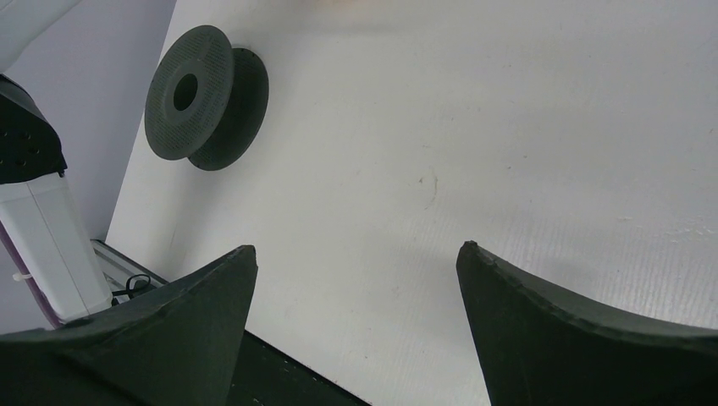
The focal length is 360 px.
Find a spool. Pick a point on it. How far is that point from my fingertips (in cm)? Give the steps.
Where the fingertips would meet: at (352, 244), depth ≈ 14.9 cm
Spool: at (207, 96), depth ≈ 48.3 cm
Forward = object depth - fingertip depth = 48.3 - 14.9 = 33.4 cm
Right of the fingertips ≈ -19.7 cm
Down from the fingertips ≈ -15.7 cm
Distance = √(forward² + right² + down²) = √(33.4² + (-19.7)² + (-15.7)²) = 41.8 cm
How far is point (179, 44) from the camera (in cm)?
54.4
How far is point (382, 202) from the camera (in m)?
0.396
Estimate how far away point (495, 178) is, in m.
0.339
